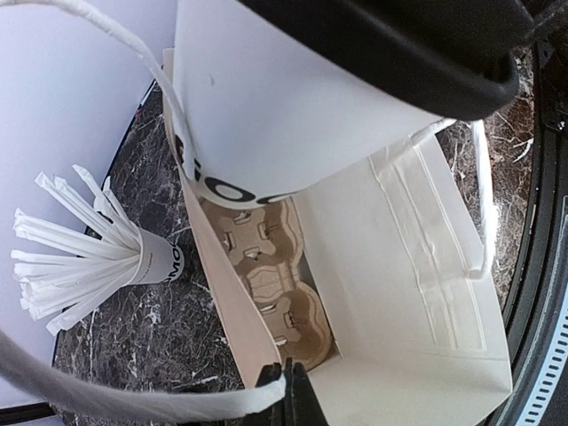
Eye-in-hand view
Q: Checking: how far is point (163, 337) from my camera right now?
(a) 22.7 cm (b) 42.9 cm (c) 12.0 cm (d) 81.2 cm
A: b
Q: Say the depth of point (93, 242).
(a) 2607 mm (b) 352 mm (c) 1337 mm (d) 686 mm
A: b
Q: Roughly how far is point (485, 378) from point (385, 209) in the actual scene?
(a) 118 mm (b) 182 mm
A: a
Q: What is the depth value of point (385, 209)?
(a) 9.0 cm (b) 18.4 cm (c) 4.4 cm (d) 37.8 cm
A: b
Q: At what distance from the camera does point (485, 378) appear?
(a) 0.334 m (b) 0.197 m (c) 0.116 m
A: c
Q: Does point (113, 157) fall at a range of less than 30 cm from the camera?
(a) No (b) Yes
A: a
